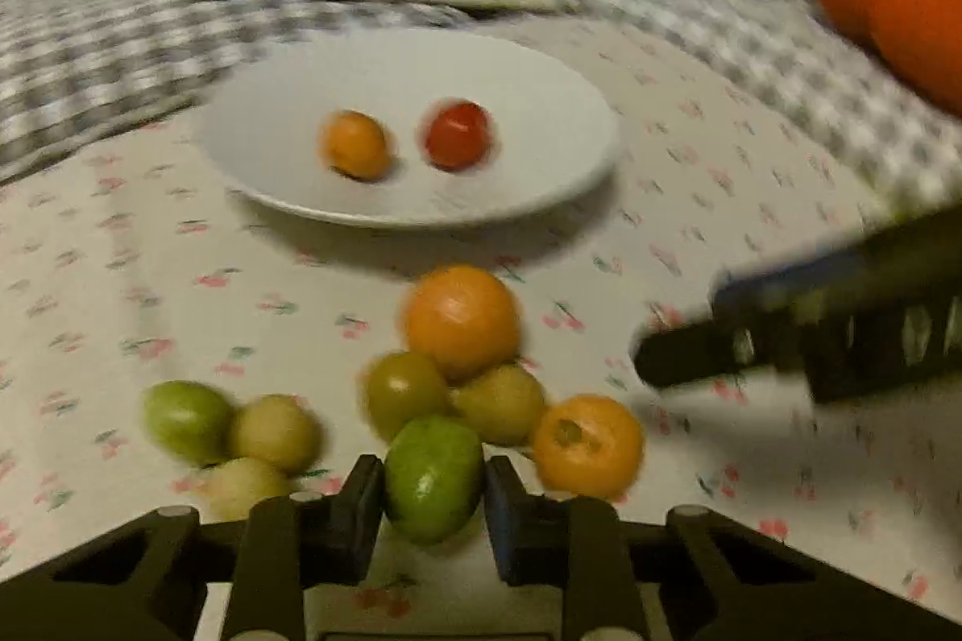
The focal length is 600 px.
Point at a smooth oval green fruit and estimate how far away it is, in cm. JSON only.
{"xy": [433, 486], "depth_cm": 13.4}
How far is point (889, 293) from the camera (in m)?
0.09
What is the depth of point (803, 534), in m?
0.17
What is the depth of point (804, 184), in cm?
30.8
